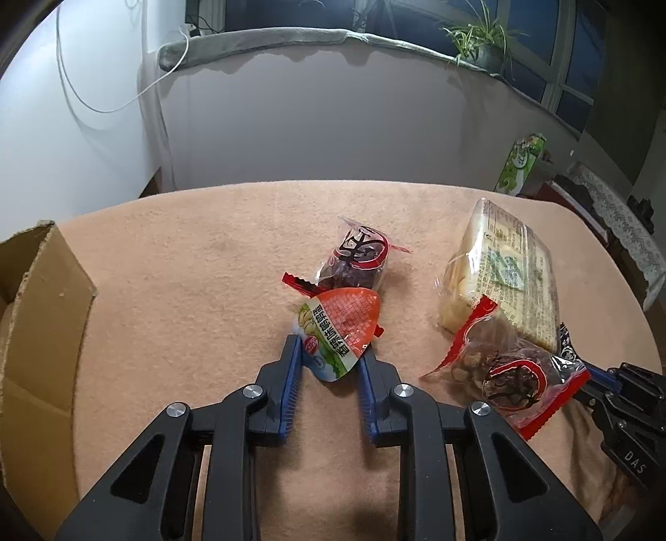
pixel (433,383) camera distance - 0.115 m
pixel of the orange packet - (337,328)
